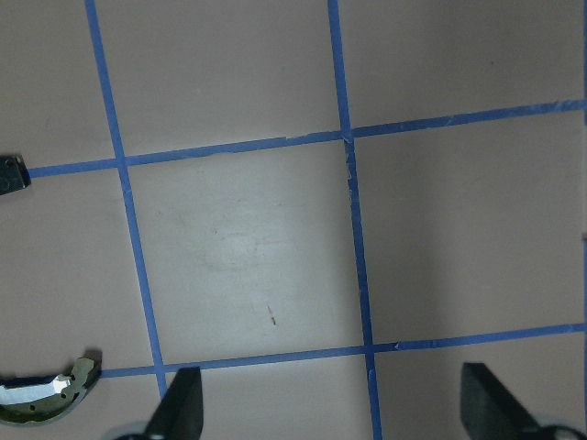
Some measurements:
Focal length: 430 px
Question: Robot self-check: advance 40 centimeters in gripper direction; still short of the black plate at (10,171)? (yes/no)
Answer: no

Question: Where is the black plate at (10,171) left-right relative to the gripper fingers, and how far? [cm]
Answer: 31.4 centimeters left

Question: If I want the jaws centered on the black plate at (10,171) vertically in the wrist view, how far up or down do I go? [cm]
Answer: 7.7 centimeters up

